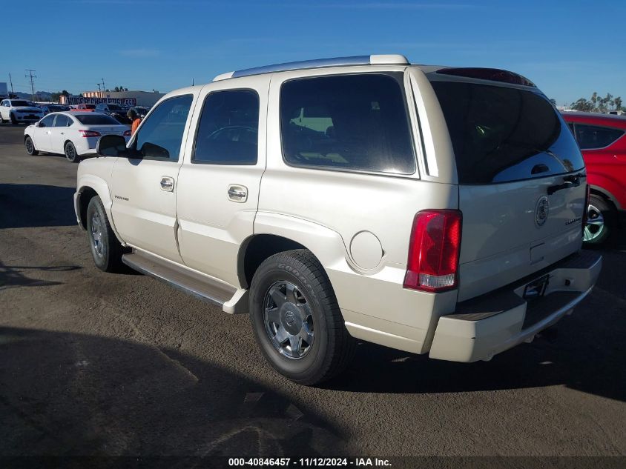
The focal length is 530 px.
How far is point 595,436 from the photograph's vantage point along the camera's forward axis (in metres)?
3.00

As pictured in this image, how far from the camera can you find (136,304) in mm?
4896

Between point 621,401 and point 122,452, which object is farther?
point 621,401

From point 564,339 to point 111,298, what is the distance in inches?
160

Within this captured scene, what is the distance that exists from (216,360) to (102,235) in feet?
7.86

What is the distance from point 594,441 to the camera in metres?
2.96

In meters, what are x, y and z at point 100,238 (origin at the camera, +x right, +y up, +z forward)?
(-2.28, -0.04, 5.65)

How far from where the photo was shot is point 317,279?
3141 mm

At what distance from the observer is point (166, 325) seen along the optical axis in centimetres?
446

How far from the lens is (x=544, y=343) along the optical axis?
417cm

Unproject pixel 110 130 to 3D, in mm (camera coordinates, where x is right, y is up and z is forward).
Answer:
(-6128, 3149, 15973)

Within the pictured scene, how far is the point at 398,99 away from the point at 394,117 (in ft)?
0.35

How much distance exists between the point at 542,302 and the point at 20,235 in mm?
6871

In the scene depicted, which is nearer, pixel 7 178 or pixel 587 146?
pixel 587 146

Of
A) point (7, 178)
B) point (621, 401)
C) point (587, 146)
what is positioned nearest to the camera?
point (621, 401)

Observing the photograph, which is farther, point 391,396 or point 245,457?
point 391,396

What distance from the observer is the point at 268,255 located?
12.9 ft

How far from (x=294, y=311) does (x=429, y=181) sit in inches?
50.9

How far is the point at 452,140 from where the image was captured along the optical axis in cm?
281

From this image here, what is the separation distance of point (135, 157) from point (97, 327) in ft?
5.17

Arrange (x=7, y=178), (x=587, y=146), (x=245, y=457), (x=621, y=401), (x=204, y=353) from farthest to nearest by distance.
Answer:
(x=7, y=178) > (x=587, y=146) > (x=204, y=353) > (x=621, y=401) > (x=245, y=457)

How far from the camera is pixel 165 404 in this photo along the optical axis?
3.26m

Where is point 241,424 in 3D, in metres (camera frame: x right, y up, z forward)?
(-0.42, -1.11, 3.06)
